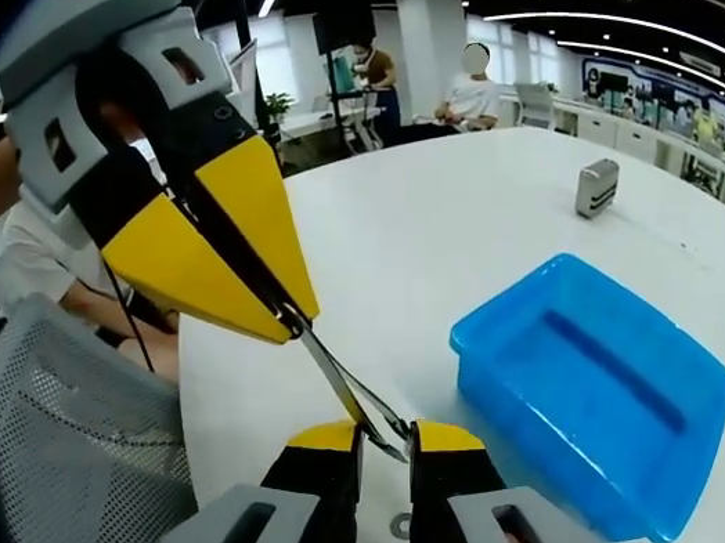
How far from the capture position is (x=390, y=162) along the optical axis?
0.59 m

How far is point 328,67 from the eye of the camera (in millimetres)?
1486

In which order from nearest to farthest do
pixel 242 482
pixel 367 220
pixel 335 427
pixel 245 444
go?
pixel 335 427, pixel 242 482, pixel 245 444, pixel 367 220

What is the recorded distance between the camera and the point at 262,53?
292.5 cm

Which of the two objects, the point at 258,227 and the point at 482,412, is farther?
the point at 482,412

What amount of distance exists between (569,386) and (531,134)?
2.836ft

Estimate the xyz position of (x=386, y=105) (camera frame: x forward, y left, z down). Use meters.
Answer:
(2.000, -0.166, -1.283)

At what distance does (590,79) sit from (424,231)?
492.6cm

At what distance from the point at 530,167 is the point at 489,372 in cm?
50.8

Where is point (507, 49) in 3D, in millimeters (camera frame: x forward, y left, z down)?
(3299, -2253, -3666)

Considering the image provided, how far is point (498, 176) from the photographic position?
0.45m

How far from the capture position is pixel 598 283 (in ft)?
0.50

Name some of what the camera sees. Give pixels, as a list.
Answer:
- tweezers [341,383]

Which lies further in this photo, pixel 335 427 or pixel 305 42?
pixel 305 42

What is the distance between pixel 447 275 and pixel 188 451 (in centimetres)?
26.4

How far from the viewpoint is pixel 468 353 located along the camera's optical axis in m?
0.13

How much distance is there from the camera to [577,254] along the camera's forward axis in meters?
0.25

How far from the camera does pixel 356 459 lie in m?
0.07
